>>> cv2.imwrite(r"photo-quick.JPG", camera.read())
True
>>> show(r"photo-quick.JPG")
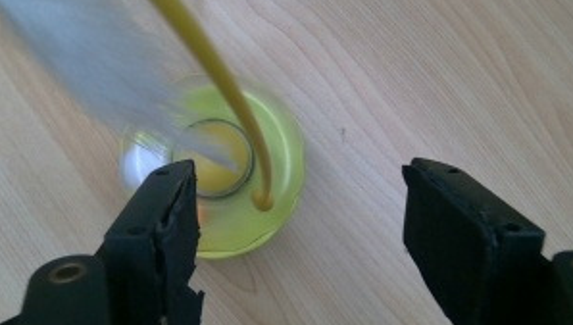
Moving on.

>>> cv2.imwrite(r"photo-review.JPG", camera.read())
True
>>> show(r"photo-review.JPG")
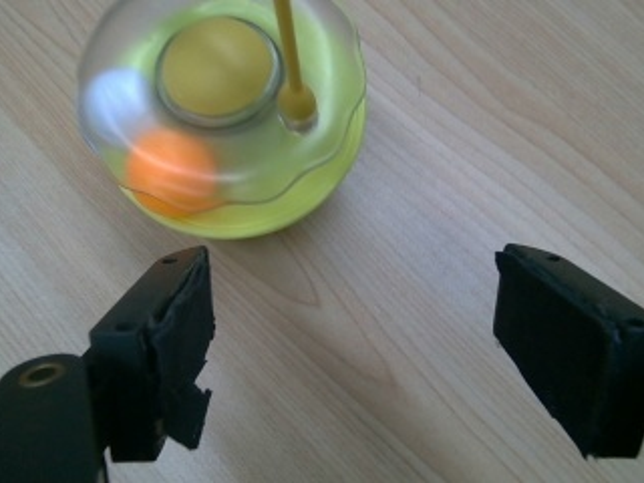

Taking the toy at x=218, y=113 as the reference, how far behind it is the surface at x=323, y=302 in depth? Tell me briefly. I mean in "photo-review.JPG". About 49 mm further away.
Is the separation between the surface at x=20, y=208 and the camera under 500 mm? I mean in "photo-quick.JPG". yes
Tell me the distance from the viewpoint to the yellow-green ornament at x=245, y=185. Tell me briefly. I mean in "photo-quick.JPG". About 189 mm.
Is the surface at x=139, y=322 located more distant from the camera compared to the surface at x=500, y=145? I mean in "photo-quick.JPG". no
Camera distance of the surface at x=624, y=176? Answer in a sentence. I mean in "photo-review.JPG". I'd say 190 mm.
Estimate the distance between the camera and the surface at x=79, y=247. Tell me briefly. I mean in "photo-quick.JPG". About 220 mm from the camera.
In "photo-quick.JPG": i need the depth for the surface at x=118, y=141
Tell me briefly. Around 236 mm.
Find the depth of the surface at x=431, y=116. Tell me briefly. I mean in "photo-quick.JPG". Roughly 275 mm.
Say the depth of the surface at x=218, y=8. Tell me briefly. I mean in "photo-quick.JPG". Looks like 266 mm.
